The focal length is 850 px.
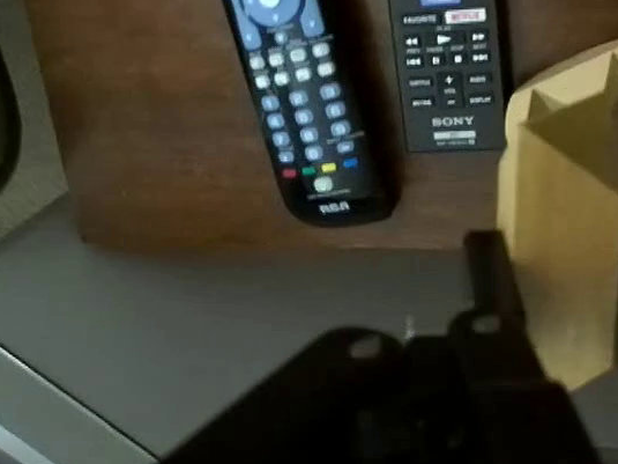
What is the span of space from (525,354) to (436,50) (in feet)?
0.805

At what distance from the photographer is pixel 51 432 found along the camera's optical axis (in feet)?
1.375

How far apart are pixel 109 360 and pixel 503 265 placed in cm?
33.6

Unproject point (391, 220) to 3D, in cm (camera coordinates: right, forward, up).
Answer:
(4.0, 40.4, 0.6)

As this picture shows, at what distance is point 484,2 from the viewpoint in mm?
329

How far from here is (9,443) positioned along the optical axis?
1.331 ft

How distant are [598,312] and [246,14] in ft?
0.766

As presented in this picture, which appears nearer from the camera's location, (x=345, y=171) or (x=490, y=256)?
(x=490, y=256)

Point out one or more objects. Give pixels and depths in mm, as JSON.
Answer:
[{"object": "light wooden chip", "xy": [568, 301], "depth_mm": 162}]

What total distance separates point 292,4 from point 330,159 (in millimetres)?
69

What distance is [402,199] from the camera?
0.397m

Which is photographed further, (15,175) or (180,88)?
(15,175)

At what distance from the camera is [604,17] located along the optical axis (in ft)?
1.090

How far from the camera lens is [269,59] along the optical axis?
1.172 feet

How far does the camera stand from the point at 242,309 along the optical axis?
1.511ft

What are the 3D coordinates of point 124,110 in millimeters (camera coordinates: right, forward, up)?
(-89, 424, 60)

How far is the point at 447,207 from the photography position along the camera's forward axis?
1.285 ft

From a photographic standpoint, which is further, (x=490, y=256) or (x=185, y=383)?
(x=185, y=383)
